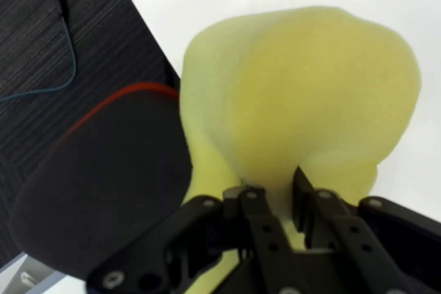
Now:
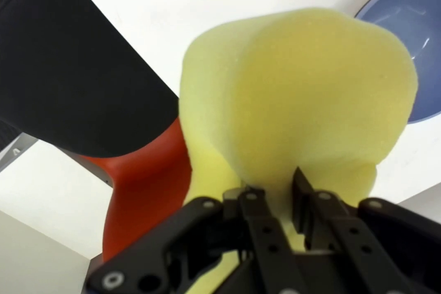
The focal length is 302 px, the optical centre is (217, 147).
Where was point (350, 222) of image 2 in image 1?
on the gripper
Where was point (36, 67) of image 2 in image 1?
[85, 201]
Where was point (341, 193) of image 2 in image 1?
moved
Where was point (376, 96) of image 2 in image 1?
moved
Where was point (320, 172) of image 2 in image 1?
moved
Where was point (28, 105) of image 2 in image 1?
[67, 242]
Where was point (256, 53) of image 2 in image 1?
moved
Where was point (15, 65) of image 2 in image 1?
[61, 200]
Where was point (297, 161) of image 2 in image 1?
moved
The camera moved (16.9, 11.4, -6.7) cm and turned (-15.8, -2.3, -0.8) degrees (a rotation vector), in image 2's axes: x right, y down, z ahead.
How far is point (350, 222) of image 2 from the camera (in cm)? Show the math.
Match in image 1: it moves with the camera, so can't triangulate
Estimated depth ≈ 10.0 cm
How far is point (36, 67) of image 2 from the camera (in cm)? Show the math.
Match in image 1: (85, 201)
Lens distortion: small
Corrected for the turn = (85, 201) rotated by (15.8, 2.3, 0.8) degrees = (100, 115)
Disparity in x = 100 - 36 = 64 px
Pixels from centre = 100 - 217 = -117 px
Depth = (focal length · move right - pixels from centre · move ahead) / disparity = (302 · 16.9 - (-117) · (-6.7)) / 64 = (5103.8 - 783.9) / 64 = 4319.9 / 64 = 67.5 cm
